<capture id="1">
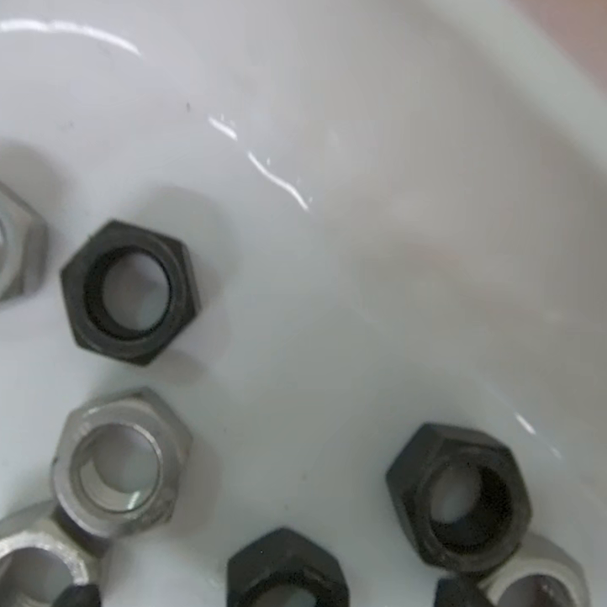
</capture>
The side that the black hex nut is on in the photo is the left.
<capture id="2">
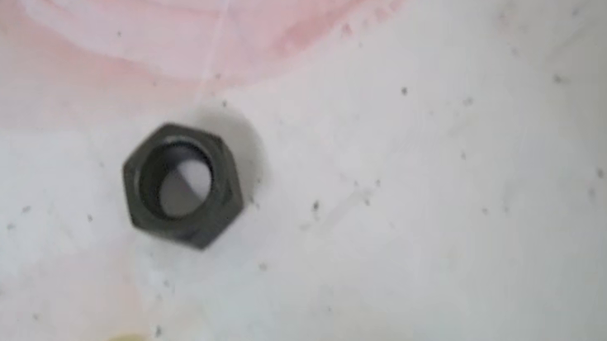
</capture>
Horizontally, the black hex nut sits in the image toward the left.
